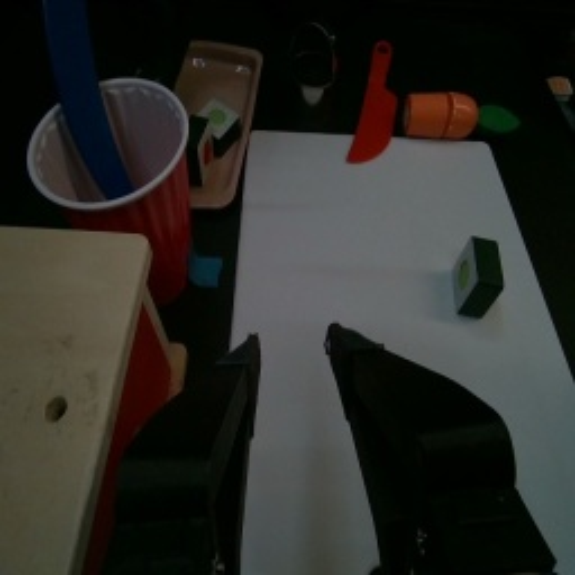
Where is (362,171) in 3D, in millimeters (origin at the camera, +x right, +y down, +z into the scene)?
(76, -93, 351)

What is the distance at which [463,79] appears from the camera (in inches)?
16.79

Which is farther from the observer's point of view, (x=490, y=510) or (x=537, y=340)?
(x=537, y=340)

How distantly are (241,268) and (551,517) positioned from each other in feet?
0.845

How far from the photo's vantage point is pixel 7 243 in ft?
0.577

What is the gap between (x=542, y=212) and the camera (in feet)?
1.105

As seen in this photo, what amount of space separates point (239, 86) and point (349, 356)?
1.190 ft

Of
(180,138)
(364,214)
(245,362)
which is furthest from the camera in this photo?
(364,214)

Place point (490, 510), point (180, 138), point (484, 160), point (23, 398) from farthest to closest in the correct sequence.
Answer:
1. point (484, 160)
2. point (180, 138)
3. point (23, 398)
4. point (490, 510)

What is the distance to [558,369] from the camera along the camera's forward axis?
267 mm

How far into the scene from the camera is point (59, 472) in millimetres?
131

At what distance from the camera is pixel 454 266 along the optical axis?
0.295 metres

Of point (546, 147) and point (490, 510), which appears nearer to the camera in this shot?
point (490, 510)

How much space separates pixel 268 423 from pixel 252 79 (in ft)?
1.008

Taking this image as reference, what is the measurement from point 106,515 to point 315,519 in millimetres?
123

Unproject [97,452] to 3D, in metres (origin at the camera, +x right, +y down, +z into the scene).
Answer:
(-0.075, 0.047, 0.135)

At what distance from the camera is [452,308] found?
28.7 cm

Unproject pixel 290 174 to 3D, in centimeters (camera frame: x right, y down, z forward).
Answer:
(0.3, -9.0, 34.7)

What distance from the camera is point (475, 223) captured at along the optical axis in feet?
1.073

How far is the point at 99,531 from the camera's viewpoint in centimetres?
15.2

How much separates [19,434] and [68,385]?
21 millimetres

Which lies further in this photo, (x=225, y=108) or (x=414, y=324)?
(x=225, y=108)

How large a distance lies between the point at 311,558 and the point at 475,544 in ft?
0.563
